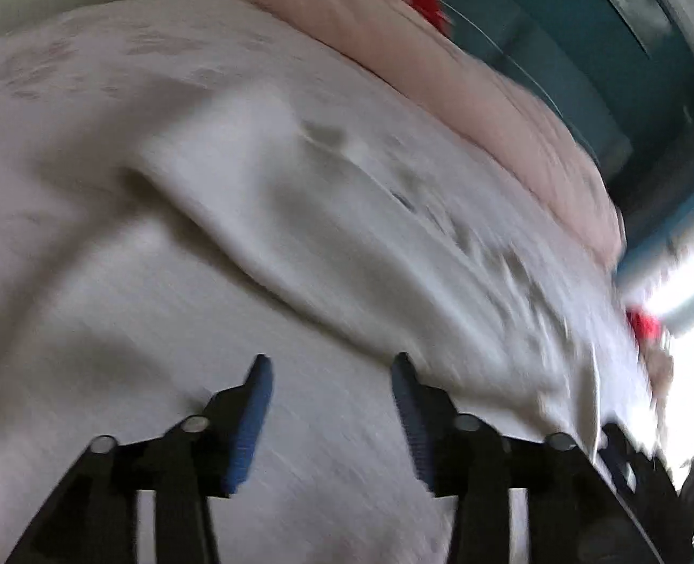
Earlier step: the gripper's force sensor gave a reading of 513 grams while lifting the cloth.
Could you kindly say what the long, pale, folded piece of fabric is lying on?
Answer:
It is lying on a pale cover with a faint pattern.
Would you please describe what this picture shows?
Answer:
A slightly blurry view past two black gripper fingers shows a pale folded cloth on a light, faintly patterned cover, with a peach-coloured roll of fabric behind it.
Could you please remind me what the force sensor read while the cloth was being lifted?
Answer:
The force sensor read 513 grams.
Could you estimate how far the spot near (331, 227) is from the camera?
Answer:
I'd say 24 cm.
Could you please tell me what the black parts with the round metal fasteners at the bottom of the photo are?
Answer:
The gripper's fingers
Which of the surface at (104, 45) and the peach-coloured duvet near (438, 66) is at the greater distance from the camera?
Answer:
The peach-coloured duvet near (438, 66).
